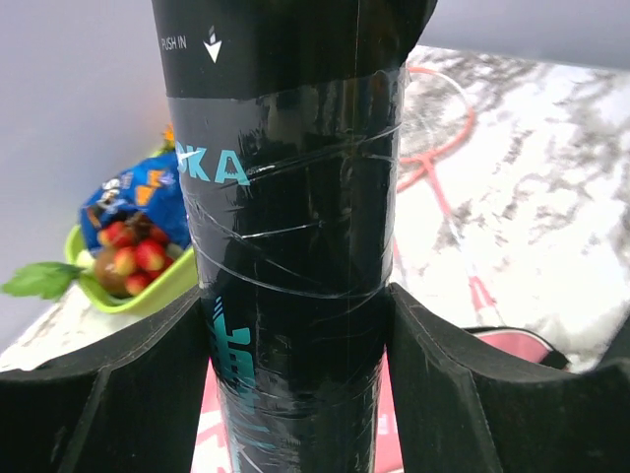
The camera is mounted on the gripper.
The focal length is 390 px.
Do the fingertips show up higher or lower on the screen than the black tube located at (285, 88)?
Lower
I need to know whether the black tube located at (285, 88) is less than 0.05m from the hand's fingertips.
No
